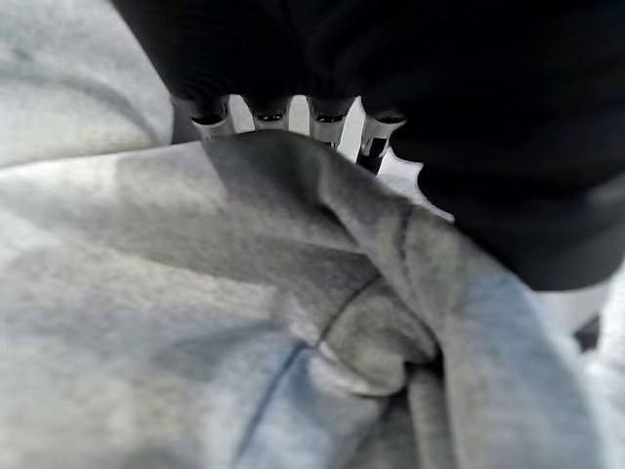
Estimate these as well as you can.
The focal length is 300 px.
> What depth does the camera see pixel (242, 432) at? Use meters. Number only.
0.087
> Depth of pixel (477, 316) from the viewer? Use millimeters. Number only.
74
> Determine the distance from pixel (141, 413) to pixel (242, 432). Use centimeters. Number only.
3.0
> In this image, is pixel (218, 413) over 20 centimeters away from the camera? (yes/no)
no
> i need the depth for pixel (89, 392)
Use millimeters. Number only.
88
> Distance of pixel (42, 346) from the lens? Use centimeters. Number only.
9.2
